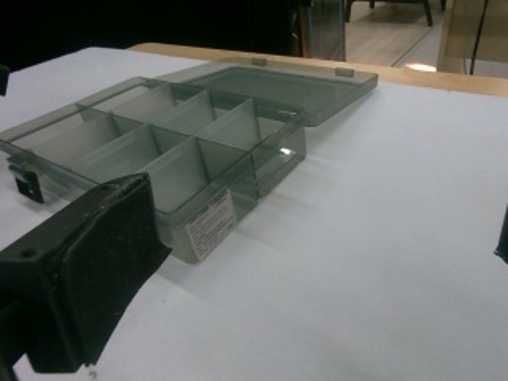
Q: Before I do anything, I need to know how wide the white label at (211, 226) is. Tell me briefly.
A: About 0.031 metres.
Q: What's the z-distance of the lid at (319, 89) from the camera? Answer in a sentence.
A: That's 0.377 metres.
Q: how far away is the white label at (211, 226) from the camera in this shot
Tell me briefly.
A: 0.197 metres.
